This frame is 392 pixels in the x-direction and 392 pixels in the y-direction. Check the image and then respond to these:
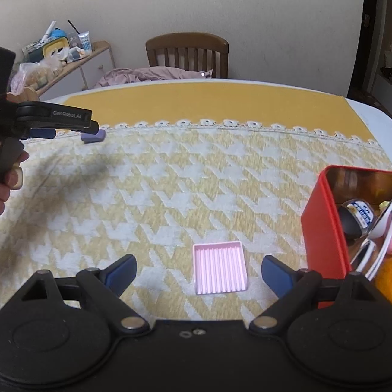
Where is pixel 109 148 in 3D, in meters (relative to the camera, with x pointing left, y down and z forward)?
(0.127, -0.070, 0.310)

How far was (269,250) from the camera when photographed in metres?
0.19

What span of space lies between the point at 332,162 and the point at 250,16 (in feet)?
3.10

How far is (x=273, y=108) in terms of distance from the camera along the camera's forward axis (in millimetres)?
350

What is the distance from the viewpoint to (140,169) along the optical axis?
0.28m

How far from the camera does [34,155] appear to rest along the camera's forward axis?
0.34m

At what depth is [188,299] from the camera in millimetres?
169

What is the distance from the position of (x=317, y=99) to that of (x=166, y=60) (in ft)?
2.88

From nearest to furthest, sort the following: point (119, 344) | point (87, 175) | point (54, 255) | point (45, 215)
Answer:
point (119, 344), point (54, 255), point (45, 215), point (87, 175)

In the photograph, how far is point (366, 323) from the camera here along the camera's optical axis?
0.04m

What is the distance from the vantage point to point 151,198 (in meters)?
0.24

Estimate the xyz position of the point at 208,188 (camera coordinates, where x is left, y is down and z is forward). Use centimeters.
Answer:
(-1.4, -0.8, 24.5)

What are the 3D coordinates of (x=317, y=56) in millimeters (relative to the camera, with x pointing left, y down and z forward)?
(-607, -718, 854)

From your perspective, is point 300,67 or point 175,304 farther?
point 300,67

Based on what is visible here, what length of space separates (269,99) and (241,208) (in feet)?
0.83

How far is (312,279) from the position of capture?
3.11 inches

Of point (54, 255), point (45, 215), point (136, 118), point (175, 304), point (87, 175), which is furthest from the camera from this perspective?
point (136, 118)

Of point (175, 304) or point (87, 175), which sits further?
point (87, 175)

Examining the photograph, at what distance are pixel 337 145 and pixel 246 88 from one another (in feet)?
0.71

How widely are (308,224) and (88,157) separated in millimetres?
301

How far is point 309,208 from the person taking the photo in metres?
0.19

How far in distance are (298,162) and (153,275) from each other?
0.21 metres

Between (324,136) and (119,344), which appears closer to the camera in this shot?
(119,344)
